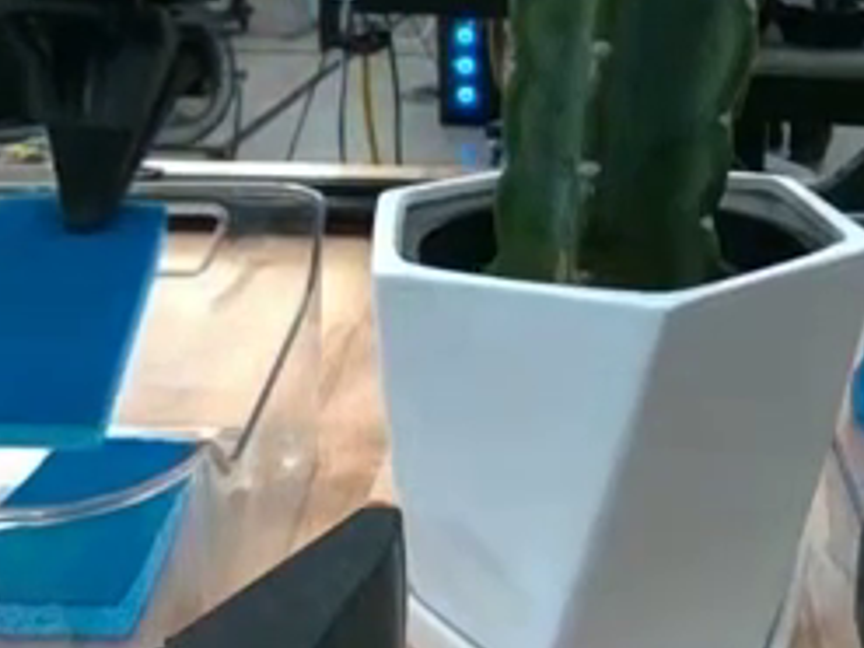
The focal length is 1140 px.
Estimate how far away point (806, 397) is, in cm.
29.8
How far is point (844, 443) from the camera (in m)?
0.500
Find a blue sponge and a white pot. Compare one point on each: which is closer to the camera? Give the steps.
Blue sponge: at (15, 359), depth ~ 34.3 cm
White pot: at (613, 418), depth ~ 27.4 cm
Depths: 27.4 < 34.3
Closer: white pot
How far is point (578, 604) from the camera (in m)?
0.303
